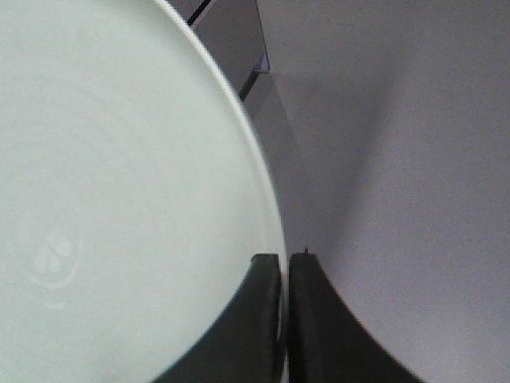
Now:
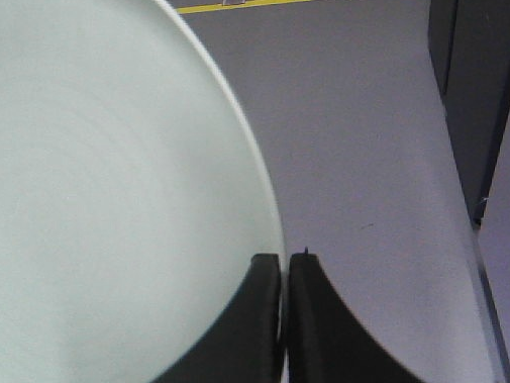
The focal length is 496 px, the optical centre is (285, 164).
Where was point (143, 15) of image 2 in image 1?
moved
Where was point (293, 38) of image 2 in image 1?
out of view
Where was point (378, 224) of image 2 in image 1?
out of view
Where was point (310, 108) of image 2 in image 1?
[477, 64]
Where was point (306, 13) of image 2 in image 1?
out of view
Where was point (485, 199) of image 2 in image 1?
out of view
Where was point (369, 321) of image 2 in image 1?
[509, 258]
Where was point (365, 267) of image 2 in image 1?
out of view
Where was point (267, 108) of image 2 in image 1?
[433, 57]
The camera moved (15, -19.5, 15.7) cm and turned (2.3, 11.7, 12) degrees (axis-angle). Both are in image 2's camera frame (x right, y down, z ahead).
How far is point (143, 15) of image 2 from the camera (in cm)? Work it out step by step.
Same point in image 1: it moved, so can't triangulate
Depth: about 13.9 cm
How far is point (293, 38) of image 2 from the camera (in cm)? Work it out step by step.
Same point in image 1: out of view, so can't triangulate
Depth: about 214.2 cm
